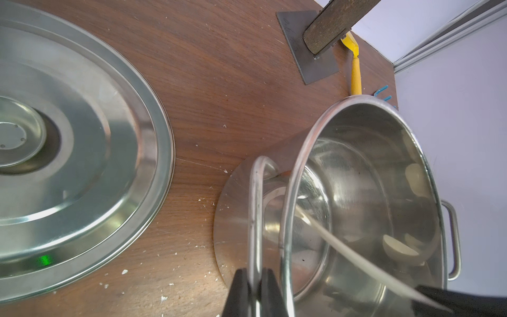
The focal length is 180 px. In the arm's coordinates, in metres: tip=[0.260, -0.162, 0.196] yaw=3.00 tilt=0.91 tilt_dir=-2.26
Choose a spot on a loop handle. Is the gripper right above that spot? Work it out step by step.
Loop handle: pixel (256, 209)
Spot straight below the gripper: (181, 238)
Offset right in the image ≈ -0.004 m
Offset up in the image ≈ 0.028 m
Image right, in the arm's axes = (cos(yaw), sin(yaw)) = (cos(3.00), sin(3.00)) = (-0.990, 0.141)
Image up, in the arm's axes = (-sin(yaw), cos(yaw)) = (-0.141, -0.990)
Move = offset right · image right + offset up · image up = -0.004 · (-0.990, 0.141) + 0.028 · (-0.141, -0.990) = (0.000, -0.028) m
New position = tip + move = (0.260, -0.162) + (0.000, -0.028) = (0.260, -0.190) m
Distance to move = √(0.000² + (-0.028)²) = 0.028 m
Lined up (within 0.02 m)? 0.028 ≥ 0.02, so no
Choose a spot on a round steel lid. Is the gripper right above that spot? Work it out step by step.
Round steel lid: pixel (82, 151)
Spot straight below the gripper: (181, 238)
Offset right in the image ≈ -0.113 m
Offset up in the image ≈ 0.090 m
Image right, in the arm's axes = (cos(yaw), sin(yaw)) = (cos(3.00), sin(3.00)) = (-0.990, 0.141)
Image up, in the arm's axes = (-sin(yaw), cos(yaw)) = (-0.141, -0.990)
Move = offset right · image right + offset up · image up = -0.113 · (-0.990, 0.141) + 0.090 · (-0.141, -0.990) = (0.099, -0.105) m
New position = tip + move = (0.260, -0.162) + (0.099, -0.105) = (0.359, -0.267) m
Distance to move = √(0.099² + (-0.105)²) = 0.144 m
Lined up (within 0.02 m)? 0.144 ≥ 0.02, so no
